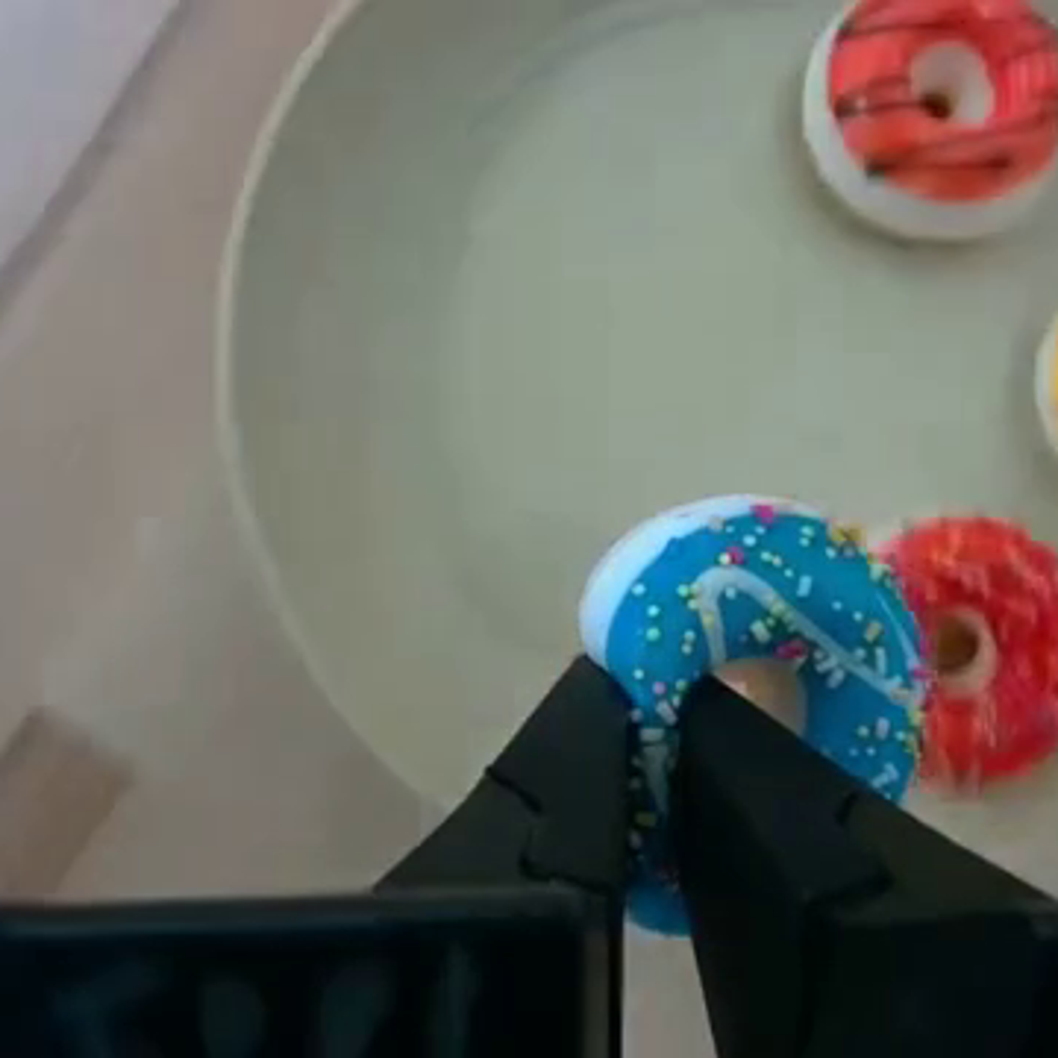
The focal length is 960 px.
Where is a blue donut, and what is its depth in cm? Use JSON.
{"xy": [742, 583], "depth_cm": 10.2}
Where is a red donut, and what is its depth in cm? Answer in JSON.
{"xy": [988, 589], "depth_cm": 16.4}
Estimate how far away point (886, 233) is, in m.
0.184
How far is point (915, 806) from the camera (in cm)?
17.1
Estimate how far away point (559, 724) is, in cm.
8.8
